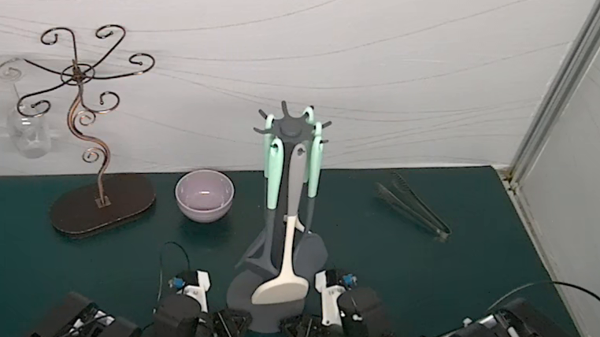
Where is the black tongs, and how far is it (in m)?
(394, 190), 1.221 m
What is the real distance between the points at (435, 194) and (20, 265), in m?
0.835
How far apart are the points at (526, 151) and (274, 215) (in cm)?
70.8
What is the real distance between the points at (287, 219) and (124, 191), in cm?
47.6
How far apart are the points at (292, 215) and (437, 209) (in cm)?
52.3
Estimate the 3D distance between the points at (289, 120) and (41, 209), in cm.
62.2
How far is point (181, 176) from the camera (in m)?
1.140
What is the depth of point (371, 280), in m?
0.899
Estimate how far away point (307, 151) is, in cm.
73.0
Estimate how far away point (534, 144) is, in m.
1.183
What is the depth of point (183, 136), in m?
1.239
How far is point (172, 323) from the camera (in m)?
0.789
